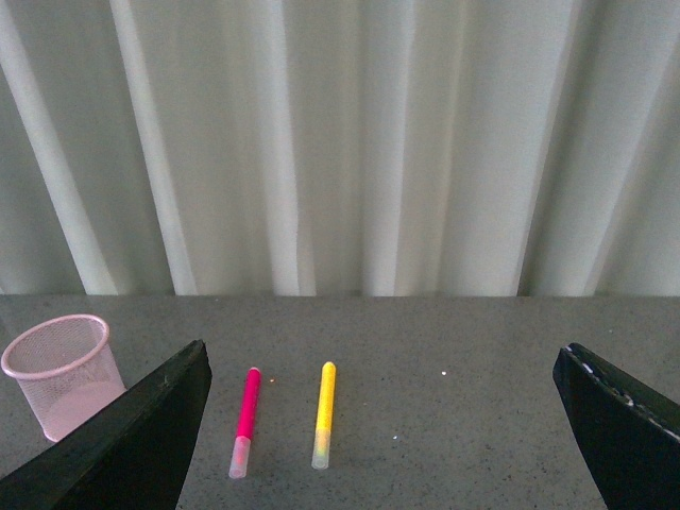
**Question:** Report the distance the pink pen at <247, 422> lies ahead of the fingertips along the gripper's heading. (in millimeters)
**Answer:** Approx. 208 millimeters.

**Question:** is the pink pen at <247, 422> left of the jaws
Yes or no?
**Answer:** yes

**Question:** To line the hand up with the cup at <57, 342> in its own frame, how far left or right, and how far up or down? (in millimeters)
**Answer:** Left by 288 millimeters, down by 209 millimeters.

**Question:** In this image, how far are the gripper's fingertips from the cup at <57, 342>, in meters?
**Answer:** About 0.430 meters.

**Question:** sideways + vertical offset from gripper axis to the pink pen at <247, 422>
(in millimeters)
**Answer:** Left by 102 millimeters, down by 282 millimeters.

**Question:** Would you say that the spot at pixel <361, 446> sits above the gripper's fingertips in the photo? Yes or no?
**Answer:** No.

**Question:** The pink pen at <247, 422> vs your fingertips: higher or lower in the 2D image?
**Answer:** Lower.

